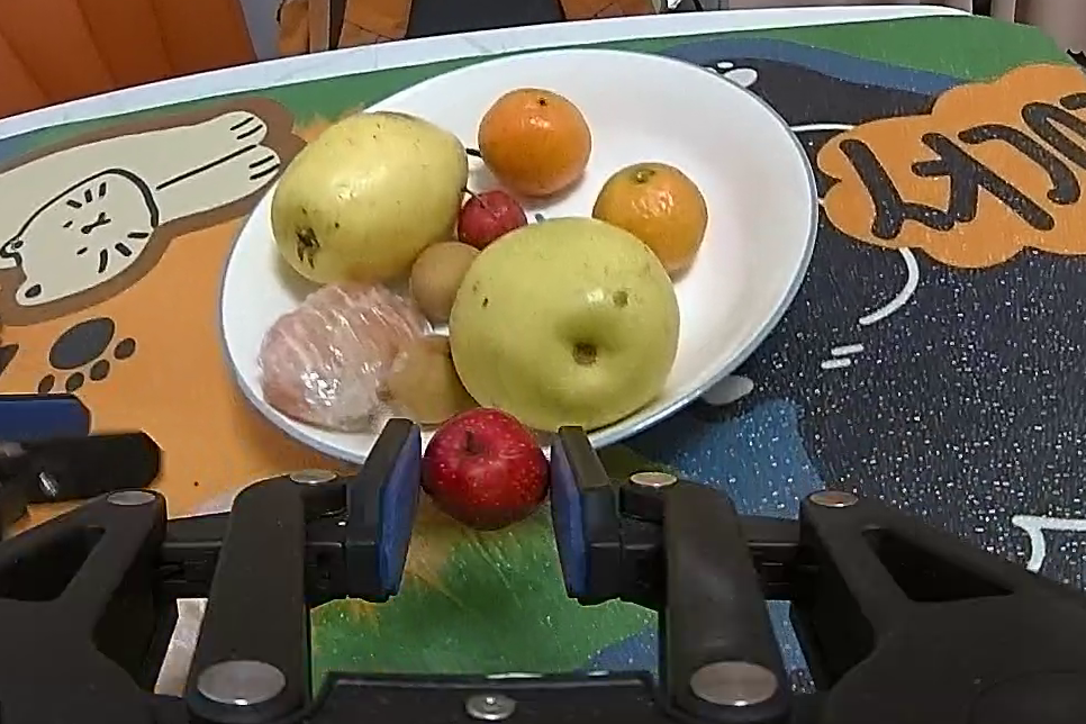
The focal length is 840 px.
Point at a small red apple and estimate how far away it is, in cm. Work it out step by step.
Pixel: (480, 463)
Endpoints: (446, 423), (523, 516)
Size in the image = √((523 - 446)² + (516 - 423)²) = 121 px
True size ≈ 2.0 cm
Distance = focal length × true size / size in the image = 840 × 2.0 / 121 = 13.9 cm
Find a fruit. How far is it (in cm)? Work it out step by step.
Pixel: (568, 306)
Endpoints: (451, 324), (678, 324)
Size in the image = 678 - 451 = 227 px
True size ≈ 6.1 cm
Distance = focal length × true size / size in the image = 840 × 6.1 / 227 = 22.6 cm
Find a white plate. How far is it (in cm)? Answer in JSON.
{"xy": [649, 108], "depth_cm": 32.8}
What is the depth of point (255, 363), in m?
0.261
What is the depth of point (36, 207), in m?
0.469
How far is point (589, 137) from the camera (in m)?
0.324
